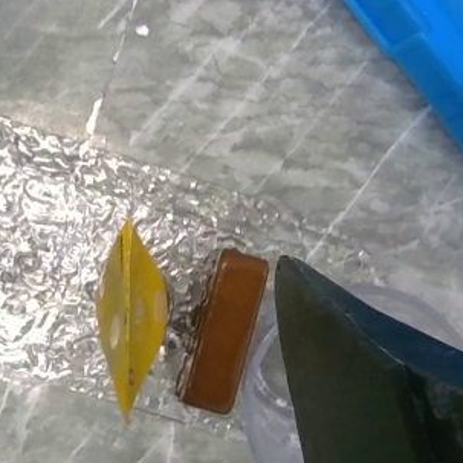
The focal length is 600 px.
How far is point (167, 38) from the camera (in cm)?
31.4
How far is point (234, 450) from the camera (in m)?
0.29
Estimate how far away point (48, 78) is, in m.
0.31
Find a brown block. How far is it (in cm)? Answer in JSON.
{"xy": [208, 382], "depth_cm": 21.7}
